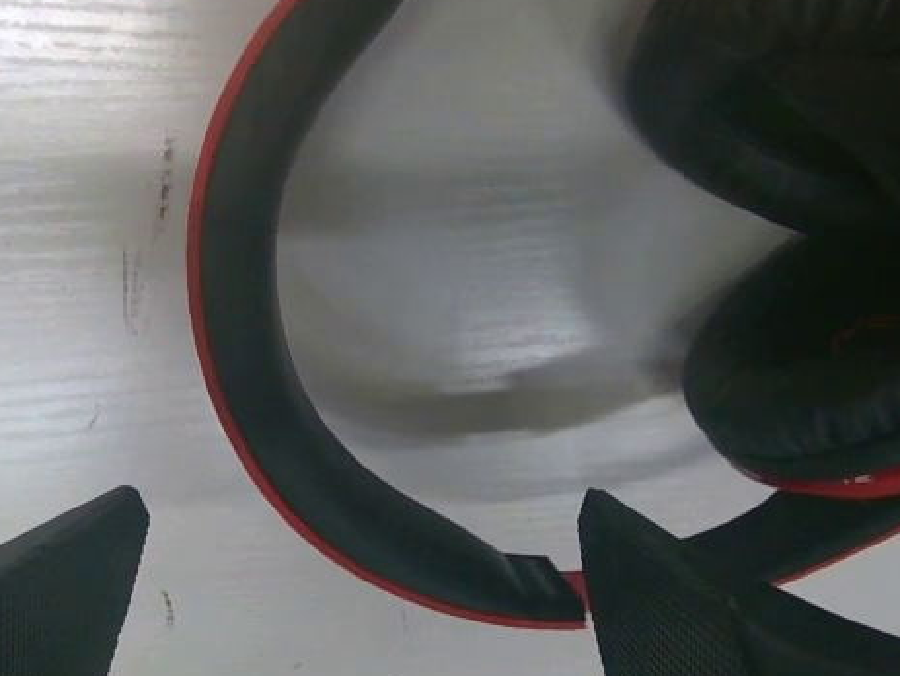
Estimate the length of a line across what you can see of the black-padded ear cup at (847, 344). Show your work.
Actual size ≈ 5.9 cm
Opposite edges: (847, 240), (847, 476)
Size in the image = 476 - 240 = 236 px
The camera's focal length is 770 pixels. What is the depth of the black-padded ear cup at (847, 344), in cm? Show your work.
Distance = focal length * actual size / size in the image = 770 * 5.9 / 236 = 19.2 cm
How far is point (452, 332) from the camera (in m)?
0.217
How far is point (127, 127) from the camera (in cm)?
17.8
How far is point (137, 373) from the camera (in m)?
0.206
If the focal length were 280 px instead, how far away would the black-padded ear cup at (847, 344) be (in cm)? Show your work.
Distance = focal length * actual size / size in the image = 280 * 5.9 / 236 = 7.0 cm
